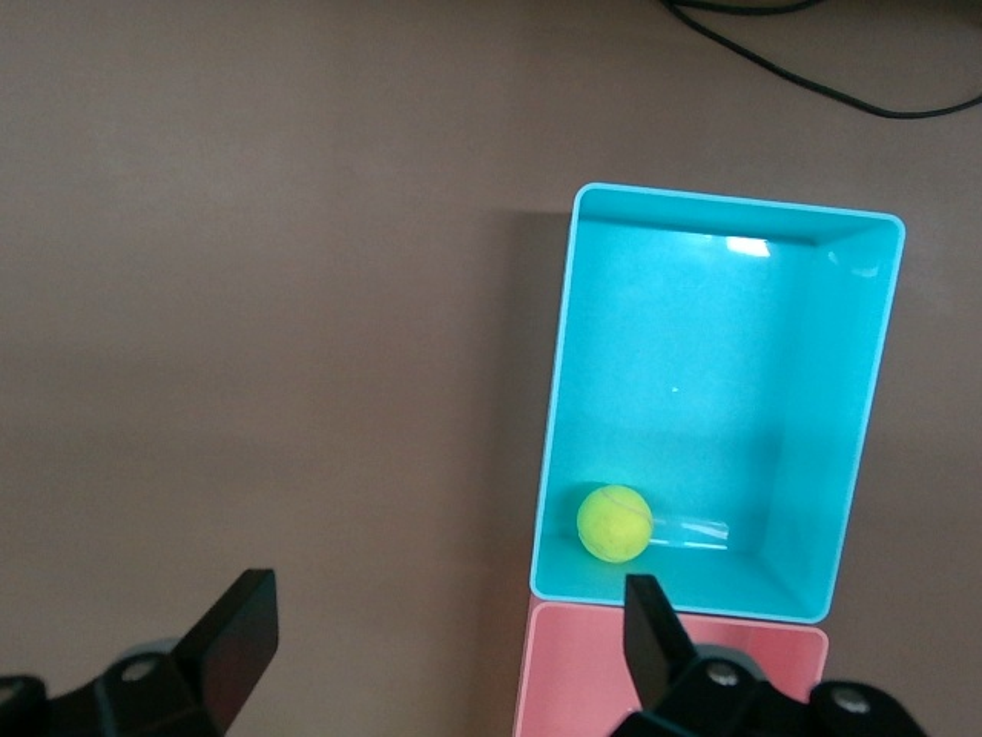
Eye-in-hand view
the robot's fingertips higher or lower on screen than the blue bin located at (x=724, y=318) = Lower
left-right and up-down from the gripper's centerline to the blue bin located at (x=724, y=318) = 8.7in right / 2.5in up
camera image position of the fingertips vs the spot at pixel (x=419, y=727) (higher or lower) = Higher
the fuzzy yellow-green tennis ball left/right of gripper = Right
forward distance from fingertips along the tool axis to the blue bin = 14.9in
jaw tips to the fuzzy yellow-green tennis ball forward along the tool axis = 13.3in
